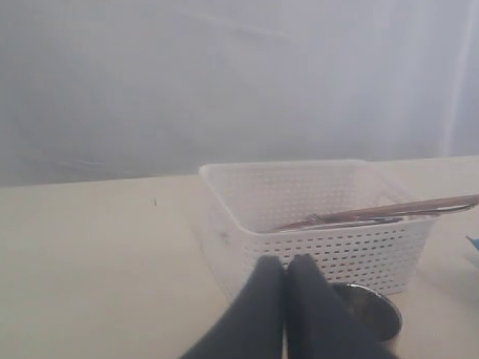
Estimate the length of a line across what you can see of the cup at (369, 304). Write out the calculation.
Actual span ≈ 5.3 cm
Opposite edges: (349, 284), (398, 334)
Span in the image = √((398 − 349)² + (334 − 284)²) = 70 px
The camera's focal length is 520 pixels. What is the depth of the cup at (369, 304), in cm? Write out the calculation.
Distance from the camera = focal length × actual span ÷ span in the image = 520 × 5.3 ÷ 70 = 39.4 cm
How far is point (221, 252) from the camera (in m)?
0.506
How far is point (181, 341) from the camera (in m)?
0.429
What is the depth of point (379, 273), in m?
0.522
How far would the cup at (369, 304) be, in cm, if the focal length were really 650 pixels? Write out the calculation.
Distance from the camera = focal length × actual span ÷ span in the image = 650 × 5.3 ÷ 70 = 49.2 cm
